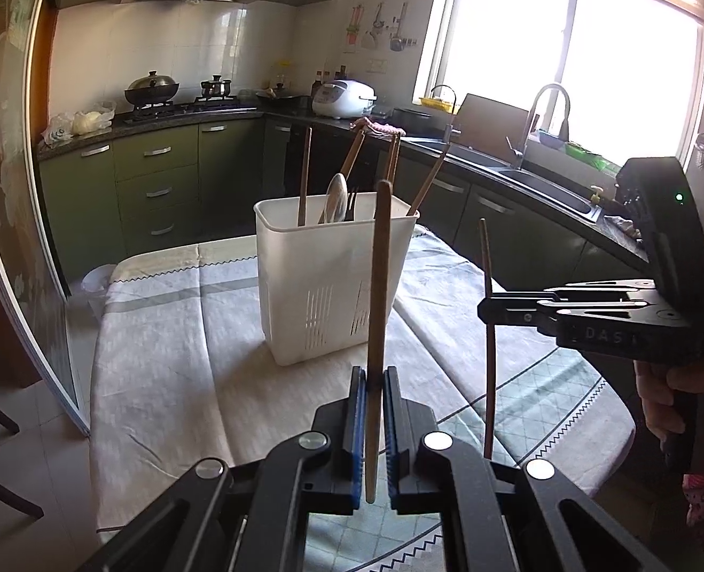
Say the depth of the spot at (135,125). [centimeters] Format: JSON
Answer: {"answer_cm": 119.9}
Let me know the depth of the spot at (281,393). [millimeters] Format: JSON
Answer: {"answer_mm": 303}
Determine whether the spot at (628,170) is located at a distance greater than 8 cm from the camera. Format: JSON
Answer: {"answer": true}
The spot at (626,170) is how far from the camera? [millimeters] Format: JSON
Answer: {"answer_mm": 141}
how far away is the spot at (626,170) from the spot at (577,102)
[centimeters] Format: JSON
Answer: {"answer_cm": 149.6}
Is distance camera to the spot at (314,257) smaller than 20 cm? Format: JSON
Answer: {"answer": false}
